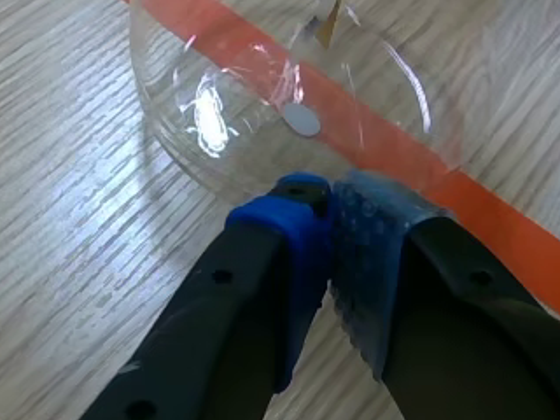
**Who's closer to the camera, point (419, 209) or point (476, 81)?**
Point (419, 209)

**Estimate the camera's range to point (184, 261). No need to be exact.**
7 inches

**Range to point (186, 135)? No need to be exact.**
7 inches

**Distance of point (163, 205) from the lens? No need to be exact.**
7 inches

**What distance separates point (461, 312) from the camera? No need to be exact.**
3 inches

